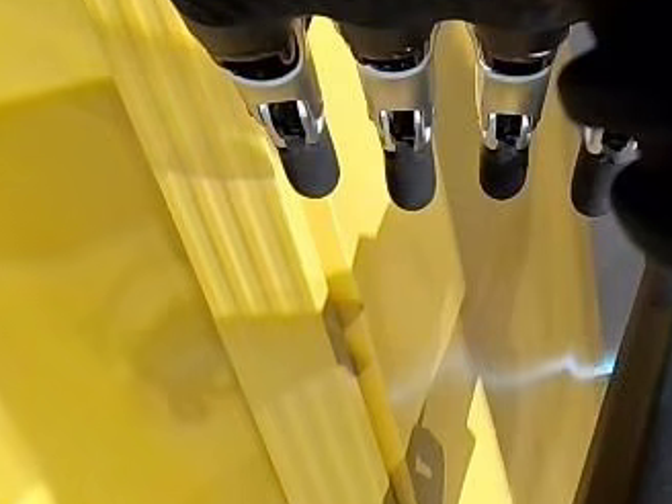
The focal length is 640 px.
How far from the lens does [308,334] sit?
0.198m

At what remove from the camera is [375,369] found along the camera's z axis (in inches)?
8.02

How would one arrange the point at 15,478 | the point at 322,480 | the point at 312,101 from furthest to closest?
the point at 15,478 > the point at 322,480 > the point at 312,101

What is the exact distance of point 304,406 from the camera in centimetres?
21.1

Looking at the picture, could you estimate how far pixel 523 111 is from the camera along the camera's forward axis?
6.19 inches

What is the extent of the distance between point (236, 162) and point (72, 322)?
1.275 feet

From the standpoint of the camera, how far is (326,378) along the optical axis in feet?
0.660

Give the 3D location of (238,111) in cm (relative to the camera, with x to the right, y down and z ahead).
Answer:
(-2.4, -3.6, 18.1)

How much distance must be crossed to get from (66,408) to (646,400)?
0.460 meters

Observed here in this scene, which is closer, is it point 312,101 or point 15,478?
point 312,101

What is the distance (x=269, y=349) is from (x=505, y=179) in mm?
90

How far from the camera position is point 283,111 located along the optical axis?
0.145 metres

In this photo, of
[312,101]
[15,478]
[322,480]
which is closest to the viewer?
[312,101]

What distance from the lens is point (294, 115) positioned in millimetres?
147

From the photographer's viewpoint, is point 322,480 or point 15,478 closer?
point 322,480

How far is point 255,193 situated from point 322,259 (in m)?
0.026

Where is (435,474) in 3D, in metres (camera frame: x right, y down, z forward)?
(0.038, 0.086, 0.237)

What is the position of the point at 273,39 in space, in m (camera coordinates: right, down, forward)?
(-0.010, -0.035, 0.118)

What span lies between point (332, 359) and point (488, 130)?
82 millimetres

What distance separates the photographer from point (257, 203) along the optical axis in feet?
0.614

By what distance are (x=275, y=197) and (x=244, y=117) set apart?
0.071 ft

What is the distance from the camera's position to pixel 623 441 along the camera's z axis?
15.0 centimetres
